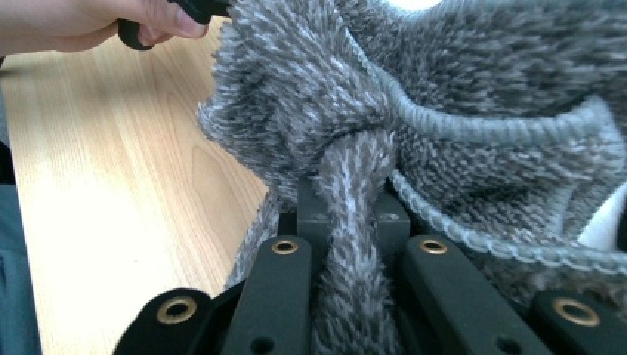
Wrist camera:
Based on this photo, what's the distance between pixel (117, 80) and the grey fuzzy cloth at (445, 96)? Roughly is fine. Spell it out.

twenty-eight centimetres

Based on this photo, what's the distance between pixel (327, 169) and pixel (275, 40)? Roughly is fine. Spell it out.

four centimetres

Based on this photo, what's the distance between pixel (442, 246) and pixel (519, 42)? Roughly is fine. Spell it out.

five centimetres

